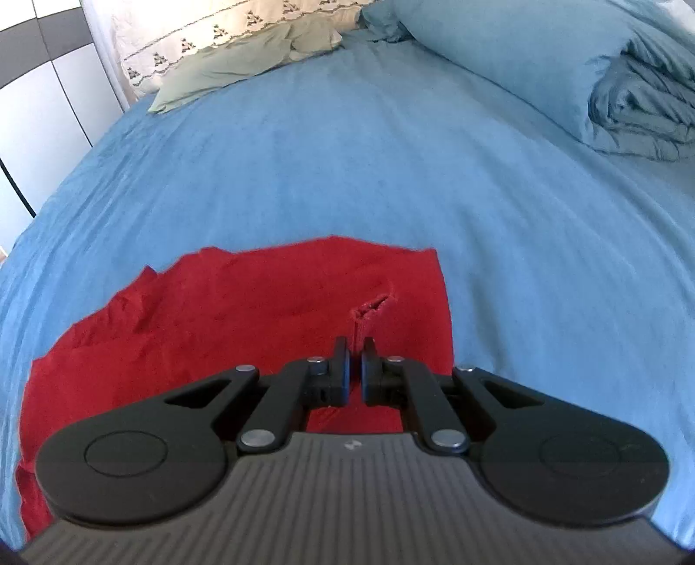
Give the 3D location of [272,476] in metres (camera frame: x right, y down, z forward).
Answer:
(-0.014, 0.035, 0.046)

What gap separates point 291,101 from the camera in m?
0.53

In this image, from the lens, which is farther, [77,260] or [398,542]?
[77,260]

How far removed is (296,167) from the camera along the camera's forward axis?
0.36m

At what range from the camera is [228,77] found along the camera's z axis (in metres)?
0.79

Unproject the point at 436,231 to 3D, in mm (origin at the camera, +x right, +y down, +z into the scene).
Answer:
(72, -34, 265)

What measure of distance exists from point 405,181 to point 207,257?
0.20 metres

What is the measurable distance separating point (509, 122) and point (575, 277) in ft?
0.77

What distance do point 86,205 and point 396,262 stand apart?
23.29 inches

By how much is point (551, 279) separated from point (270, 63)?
934 millimetres

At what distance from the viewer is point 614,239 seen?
0.22 metres

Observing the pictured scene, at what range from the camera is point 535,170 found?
0.941 ft

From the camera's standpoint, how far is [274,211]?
12.50 inches

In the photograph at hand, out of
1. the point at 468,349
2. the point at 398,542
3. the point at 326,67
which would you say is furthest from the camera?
the point at 326,67

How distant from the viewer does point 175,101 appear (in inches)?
31.06

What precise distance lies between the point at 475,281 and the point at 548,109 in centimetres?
29.7

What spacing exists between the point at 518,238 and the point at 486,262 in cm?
4.0

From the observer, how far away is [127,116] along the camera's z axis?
906 mm

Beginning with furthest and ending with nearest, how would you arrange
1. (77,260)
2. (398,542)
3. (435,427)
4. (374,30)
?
(374,30) → (77,260) → (435,427) → (398,542)

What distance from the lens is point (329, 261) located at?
0.23 meters

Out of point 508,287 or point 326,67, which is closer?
point 508,287

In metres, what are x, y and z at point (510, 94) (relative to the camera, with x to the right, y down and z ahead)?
(0.248, -0.275, 0.401)

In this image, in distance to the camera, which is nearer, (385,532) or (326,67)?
(385,532)
